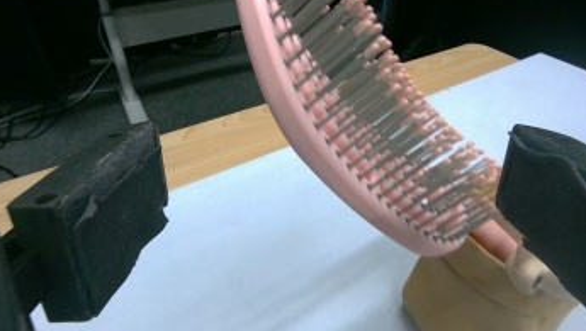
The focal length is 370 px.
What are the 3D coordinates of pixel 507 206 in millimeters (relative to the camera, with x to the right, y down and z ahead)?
(53, 10, 89)

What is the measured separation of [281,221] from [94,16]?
1432 mm

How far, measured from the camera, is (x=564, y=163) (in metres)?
0.070

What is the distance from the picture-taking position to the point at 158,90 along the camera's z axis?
1.675 m

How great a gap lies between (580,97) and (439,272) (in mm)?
370

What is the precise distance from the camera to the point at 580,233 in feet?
0.223

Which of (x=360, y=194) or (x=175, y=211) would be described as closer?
(x=360, y=194)

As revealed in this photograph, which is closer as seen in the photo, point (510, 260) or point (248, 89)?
point (510, 260)

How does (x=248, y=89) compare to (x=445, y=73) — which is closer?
(x=445, y=73)

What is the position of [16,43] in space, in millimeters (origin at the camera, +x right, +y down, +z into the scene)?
(-955, -423, 1284)

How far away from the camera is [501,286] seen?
147 millimetres

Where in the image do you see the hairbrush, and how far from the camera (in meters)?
[345, 95], 0.093 meters

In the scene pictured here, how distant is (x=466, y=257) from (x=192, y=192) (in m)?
0.197

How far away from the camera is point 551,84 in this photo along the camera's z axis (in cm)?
42.9

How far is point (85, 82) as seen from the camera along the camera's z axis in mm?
1711

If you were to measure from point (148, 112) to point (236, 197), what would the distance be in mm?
1399

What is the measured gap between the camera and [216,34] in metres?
2.025

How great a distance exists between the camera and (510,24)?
1.086m
